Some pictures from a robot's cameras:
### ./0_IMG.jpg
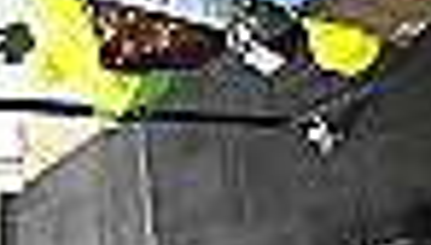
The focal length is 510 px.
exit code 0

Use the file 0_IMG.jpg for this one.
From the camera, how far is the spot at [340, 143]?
130.7 centimeters
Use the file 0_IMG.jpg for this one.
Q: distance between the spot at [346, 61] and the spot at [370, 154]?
42.5 centimeters
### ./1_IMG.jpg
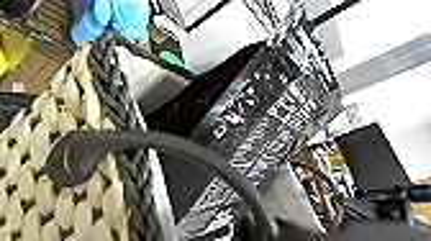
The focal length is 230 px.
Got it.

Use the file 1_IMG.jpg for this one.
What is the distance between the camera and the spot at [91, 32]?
60.6 centimeters
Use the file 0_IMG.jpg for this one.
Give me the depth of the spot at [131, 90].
84.1 centimeters
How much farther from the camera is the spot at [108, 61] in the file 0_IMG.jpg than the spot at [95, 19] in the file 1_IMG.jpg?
12.5 centimeters
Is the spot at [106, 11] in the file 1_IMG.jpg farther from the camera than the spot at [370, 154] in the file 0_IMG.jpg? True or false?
false
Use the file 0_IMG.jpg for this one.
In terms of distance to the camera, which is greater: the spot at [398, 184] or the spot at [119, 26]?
the spot at [398, 184]
